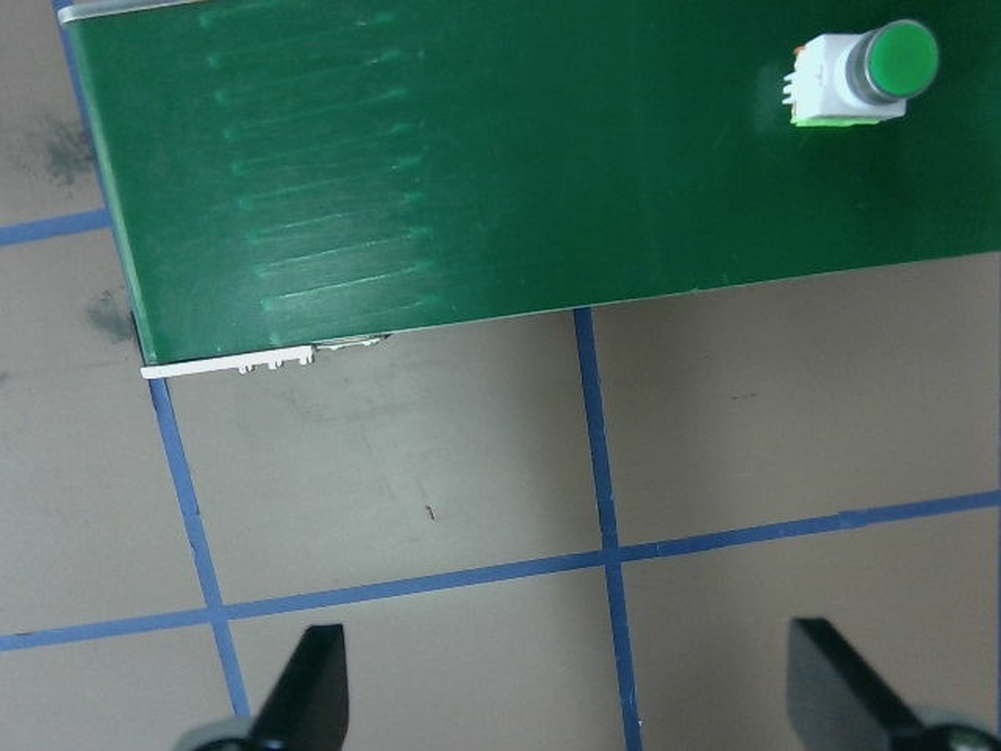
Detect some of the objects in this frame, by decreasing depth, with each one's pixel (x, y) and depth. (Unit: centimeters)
1. green board: [277, 172], 31.7 cm
2. green push button: [903, 60], 27.2 cm

